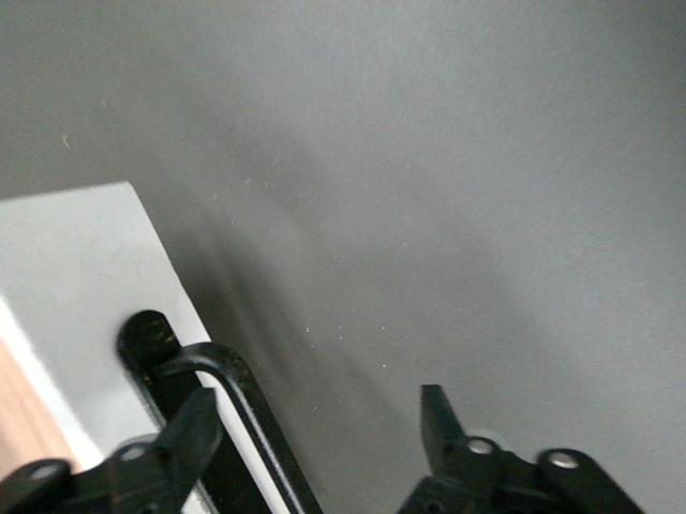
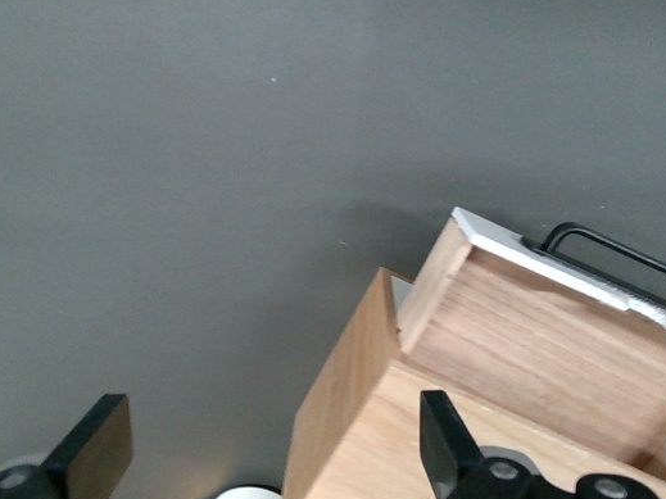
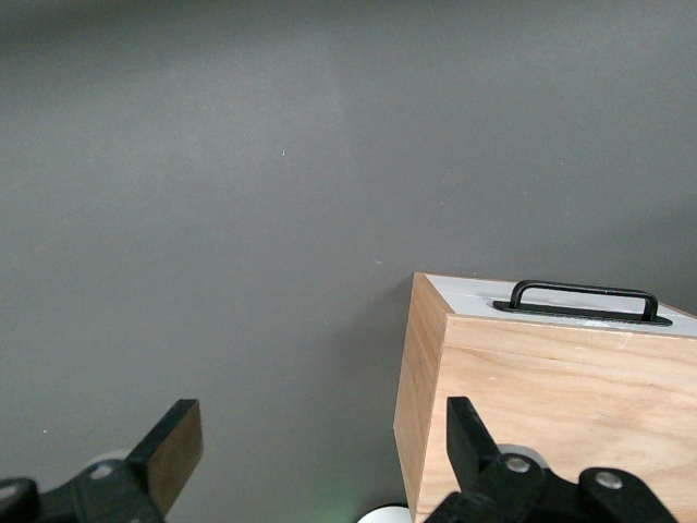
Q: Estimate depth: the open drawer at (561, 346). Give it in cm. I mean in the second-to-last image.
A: 49.6 cm.
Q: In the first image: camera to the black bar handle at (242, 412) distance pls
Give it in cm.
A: 15.7 cm.
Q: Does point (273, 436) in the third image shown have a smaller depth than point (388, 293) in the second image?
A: Nope.
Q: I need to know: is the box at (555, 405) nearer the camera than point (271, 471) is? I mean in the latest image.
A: Yep.
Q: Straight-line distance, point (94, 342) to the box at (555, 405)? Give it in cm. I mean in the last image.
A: 63.3 cm.
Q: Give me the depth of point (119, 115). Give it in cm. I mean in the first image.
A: 29.8 cm.
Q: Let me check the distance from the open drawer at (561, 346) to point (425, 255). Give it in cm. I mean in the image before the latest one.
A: 17.5 cm.
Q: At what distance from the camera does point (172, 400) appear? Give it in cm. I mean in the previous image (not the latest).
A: 69.9 cm.
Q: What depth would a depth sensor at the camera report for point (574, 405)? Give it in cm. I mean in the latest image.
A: 43.8 cm.
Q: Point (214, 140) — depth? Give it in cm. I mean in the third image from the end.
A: 29.0 cm.
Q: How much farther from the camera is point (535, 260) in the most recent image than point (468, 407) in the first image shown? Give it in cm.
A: 30.6 cm.
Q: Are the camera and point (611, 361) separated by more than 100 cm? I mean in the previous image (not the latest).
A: Nope.
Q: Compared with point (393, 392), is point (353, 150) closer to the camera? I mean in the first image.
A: Yep.
